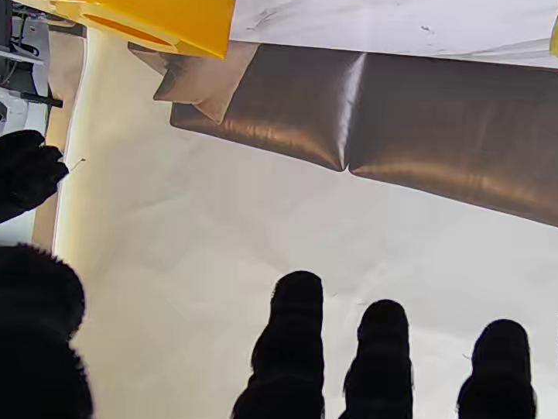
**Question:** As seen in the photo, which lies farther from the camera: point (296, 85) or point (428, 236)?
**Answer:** point (296, 85)

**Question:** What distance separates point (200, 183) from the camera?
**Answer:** 82.6 centimeters

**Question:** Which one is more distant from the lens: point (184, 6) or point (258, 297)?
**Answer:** point (258, 297)

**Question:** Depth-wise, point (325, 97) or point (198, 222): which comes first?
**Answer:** point (325, 97)

